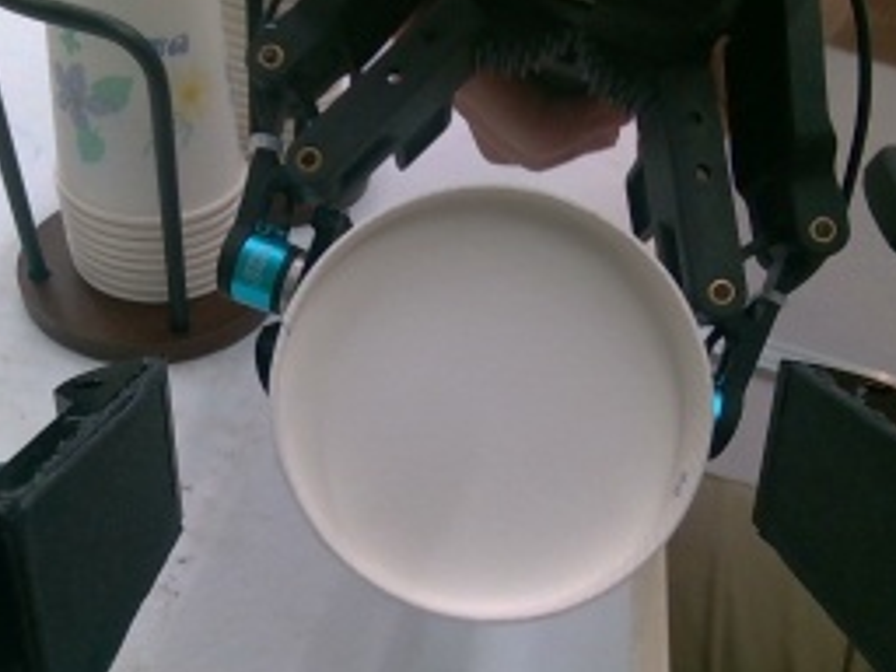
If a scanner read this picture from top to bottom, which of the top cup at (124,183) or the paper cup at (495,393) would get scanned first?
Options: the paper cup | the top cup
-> the top cup
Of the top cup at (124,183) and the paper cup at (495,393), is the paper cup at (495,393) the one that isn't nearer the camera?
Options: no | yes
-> no
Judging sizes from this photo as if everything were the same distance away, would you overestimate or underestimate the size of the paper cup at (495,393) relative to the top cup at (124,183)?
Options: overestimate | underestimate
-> overestimate
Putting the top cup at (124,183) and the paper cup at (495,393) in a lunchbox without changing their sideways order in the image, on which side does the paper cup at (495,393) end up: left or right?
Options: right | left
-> right
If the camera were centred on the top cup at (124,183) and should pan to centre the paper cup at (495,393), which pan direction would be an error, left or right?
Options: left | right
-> left
